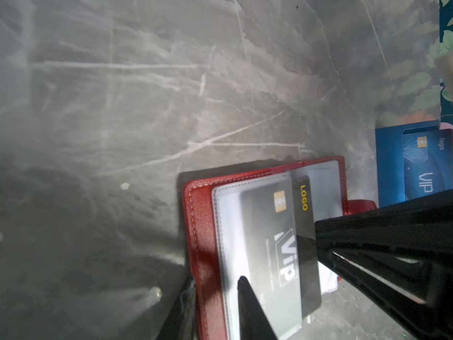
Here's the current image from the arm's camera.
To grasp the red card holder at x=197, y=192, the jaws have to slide left.
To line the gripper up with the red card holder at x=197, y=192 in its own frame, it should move 1.2 cm left and 3.8 cm up.
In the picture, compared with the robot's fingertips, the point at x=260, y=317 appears lower.
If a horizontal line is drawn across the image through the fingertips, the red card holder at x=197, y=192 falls above it.
